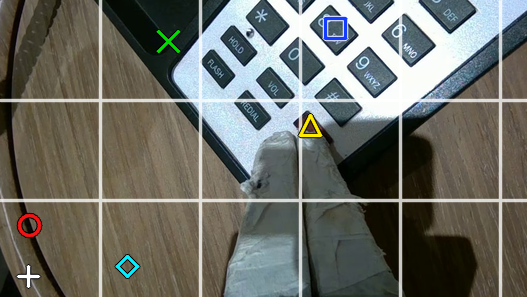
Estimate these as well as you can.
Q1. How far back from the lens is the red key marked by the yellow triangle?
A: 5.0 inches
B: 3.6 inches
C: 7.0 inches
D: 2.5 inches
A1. A: 5.0 inches

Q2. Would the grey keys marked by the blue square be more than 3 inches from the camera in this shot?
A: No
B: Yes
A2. B: Yes

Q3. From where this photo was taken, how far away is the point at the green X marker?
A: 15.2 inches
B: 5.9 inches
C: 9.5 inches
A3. B: 5.9 inches

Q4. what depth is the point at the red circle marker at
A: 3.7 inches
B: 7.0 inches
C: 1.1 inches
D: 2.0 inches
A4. B: 7.0 inches

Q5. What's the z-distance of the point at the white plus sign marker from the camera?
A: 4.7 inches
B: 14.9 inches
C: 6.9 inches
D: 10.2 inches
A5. C: 6.9 inches

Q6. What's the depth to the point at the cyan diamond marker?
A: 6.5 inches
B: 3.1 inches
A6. A: 6.5 inches

